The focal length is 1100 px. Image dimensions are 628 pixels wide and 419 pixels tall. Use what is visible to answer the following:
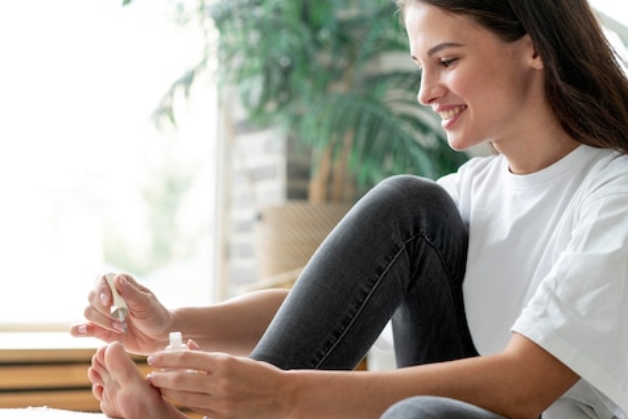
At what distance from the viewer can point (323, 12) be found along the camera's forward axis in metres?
2.98

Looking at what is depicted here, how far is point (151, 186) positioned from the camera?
3.46m

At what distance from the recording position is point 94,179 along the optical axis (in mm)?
3394

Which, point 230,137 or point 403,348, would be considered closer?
point 403,348

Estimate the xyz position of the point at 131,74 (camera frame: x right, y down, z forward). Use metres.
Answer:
(-0.57, -0.42, 3.41)

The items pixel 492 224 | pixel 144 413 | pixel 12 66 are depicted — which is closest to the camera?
pixel 144 413

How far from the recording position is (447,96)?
146 cm

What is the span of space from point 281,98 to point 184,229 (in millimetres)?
658

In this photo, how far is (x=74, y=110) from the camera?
3.35 m

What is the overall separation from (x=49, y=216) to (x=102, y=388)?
2040 mm

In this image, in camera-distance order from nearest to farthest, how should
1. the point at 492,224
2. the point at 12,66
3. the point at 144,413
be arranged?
the point at 144,413 < the point at 492,224 < the point at 12,66

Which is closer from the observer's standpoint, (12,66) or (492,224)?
(492,224)

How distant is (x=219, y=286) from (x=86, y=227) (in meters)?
0.47

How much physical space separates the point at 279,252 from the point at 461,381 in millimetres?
1853

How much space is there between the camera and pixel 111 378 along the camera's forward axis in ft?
4.38

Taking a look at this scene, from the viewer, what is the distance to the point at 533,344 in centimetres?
122

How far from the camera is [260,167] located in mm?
3422

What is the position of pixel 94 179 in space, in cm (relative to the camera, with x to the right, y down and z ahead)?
(-68, -9, 339)

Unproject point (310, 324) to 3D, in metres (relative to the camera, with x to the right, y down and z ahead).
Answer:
(0.00, 0.15, 1.40)

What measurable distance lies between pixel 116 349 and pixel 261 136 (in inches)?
84.0

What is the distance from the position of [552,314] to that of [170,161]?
2391 mm

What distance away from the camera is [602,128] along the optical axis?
55.5 inches
